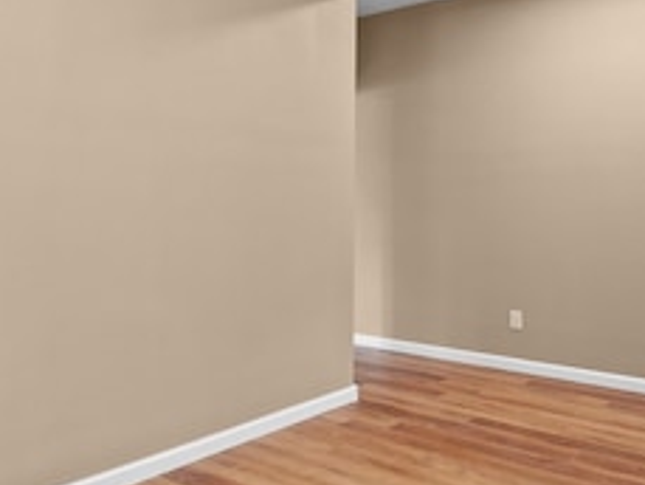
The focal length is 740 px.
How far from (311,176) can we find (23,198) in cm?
180

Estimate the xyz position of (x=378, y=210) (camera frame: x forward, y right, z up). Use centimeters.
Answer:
(601, 39, 28)

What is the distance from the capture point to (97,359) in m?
2.94

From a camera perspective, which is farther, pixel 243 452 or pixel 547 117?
pixel 547 117

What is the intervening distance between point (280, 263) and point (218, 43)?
3.87 feet

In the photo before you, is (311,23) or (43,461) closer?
(43,461)

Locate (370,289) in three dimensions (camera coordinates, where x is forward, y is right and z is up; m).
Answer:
(6.11, 0.33, -0.35)

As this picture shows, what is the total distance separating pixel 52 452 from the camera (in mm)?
2786

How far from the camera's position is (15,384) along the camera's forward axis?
8.64 ft

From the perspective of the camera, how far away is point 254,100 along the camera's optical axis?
12.0ft

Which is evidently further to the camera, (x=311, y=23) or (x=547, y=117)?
(x=547, y=117)

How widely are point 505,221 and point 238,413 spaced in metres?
2.62

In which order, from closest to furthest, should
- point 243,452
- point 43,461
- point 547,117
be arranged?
1. point 43,461
2. point 243,452
3. point 547,117

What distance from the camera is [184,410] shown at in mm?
3373

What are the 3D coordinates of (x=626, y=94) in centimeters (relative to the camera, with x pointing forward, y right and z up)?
(495, 186, 96)

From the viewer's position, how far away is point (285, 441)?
376 centimetres

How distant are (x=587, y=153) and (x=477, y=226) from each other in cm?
89

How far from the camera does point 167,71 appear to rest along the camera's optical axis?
3162 millimetres

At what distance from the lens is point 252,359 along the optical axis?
374 cm

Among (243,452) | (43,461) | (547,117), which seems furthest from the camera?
(547,117)

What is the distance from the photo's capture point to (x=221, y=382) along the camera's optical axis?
3.56 m

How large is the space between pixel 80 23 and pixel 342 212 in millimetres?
1988

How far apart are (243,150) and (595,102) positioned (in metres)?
2.62
